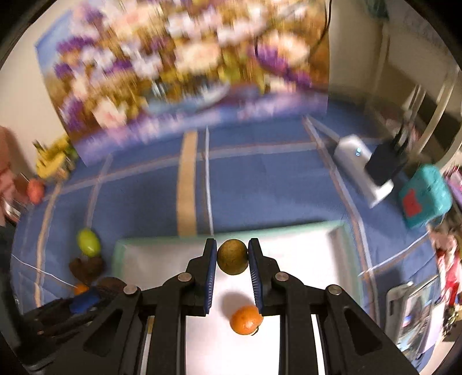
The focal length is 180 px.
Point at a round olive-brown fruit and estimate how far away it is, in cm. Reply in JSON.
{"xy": [232, 256], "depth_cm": 11.3}
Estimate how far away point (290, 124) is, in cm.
30.2
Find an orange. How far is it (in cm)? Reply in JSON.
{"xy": [245, 320], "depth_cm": 13.5}
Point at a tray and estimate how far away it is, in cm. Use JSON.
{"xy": [303, 251], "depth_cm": 19.1}
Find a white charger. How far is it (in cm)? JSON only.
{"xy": [363, 170], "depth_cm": 20.5}
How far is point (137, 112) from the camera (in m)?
0.272
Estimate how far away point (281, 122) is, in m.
0.306
